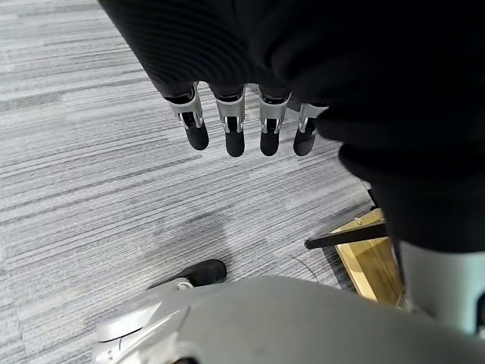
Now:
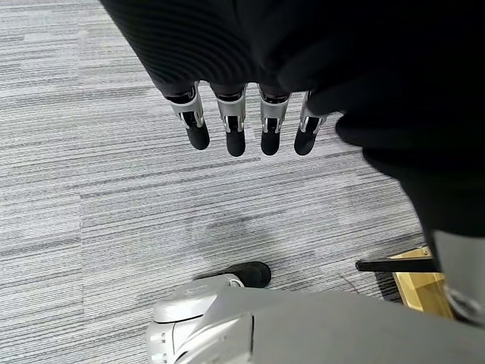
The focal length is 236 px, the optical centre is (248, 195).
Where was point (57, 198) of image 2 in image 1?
out of view
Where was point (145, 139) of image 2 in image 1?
[67, 149]
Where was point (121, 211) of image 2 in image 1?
[50, 233]
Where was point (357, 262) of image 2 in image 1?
[305, 242]
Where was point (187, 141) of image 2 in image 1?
[117, 146]
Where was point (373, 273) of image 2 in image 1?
[321, 248]
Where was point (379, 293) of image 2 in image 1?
[328, 265]
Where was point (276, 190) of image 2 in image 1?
[222, 186]
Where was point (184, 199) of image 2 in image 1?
[123, 210]
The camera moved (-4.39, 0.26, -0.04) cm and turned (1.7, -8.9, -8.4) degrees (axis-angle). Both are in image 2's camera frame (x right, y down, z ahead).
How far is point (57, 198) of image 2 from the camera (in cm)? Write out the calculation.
Same point in image 1: out of view, so can't triangulate
Depth ≈ 53.6 cm
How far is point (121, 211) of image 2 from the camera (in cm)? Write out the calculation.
Same point in image 1: (50, 233)
Lens distortion: small
Corrected for the turn = (50, 233) rotated by (-1.7, 8.9, 8.4) degrees = (102, 212)
Parallax in x = 102 - 121 = -19 px
Pixels from centre = 102 - 248 = -146 px
Depth = (focal length * move right - pixels from centre * move ahead) / parallax = (236 * (-4.39) - (-146) * (-0.04)) / (-19) = (-1036.04 - 5.84) / (-19) = -1041.88 / (-19) = 54.8 cm
